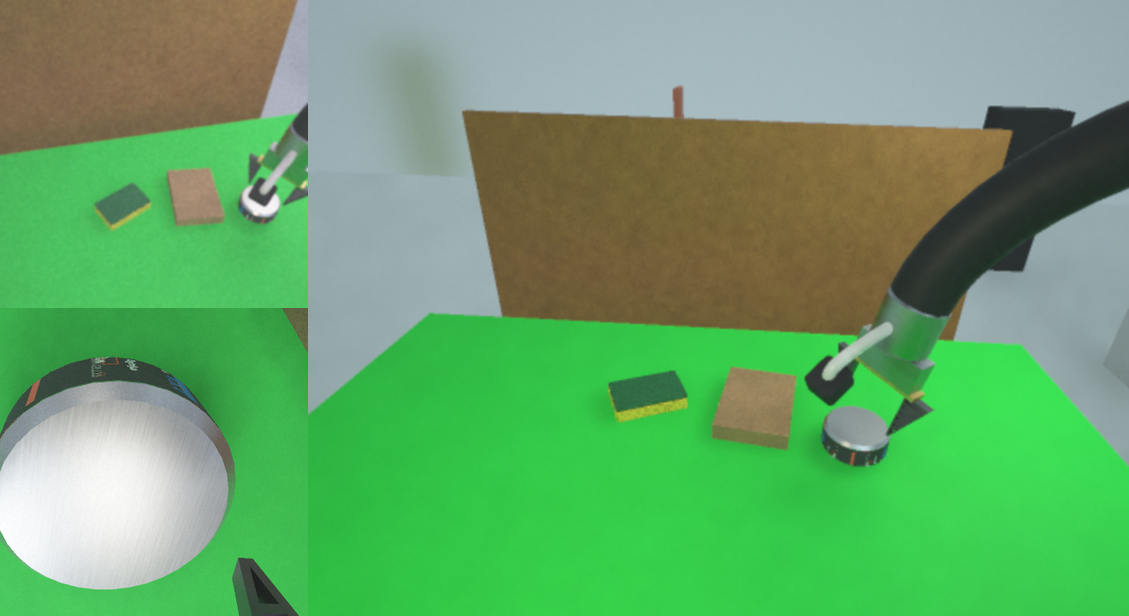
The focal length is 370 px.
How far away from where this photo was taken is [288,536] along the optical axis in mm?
193

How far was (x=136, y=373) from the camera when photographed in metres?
0.114

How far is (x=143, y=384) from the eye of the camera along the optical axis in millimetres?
106

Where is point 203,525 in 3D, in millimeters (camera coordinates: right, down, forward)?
(18, 23, 133)

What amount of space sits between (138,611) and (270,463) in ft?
0.355

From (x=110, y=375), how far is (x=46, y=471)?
0.035 meters

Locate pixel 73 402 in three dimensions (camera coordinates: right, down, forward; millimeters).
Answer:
(-22, -17, 102)

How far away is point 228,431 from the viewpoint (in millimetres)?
156

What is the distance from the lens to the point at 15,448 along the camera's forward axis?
0.105 m

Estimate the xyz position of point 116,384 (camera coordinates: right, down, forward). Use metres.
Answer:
(-0.011, -0.022, 0.104)

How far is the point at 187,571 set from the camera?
0.638 feet

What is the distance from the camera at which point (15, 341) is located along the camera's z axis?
12.3cm

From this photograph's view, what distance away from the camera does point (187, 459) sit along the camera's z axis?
0.385 ft

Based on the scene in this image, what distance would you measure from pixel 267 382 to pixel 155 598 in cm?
12.6

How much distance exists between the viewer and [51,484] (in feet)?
0.373
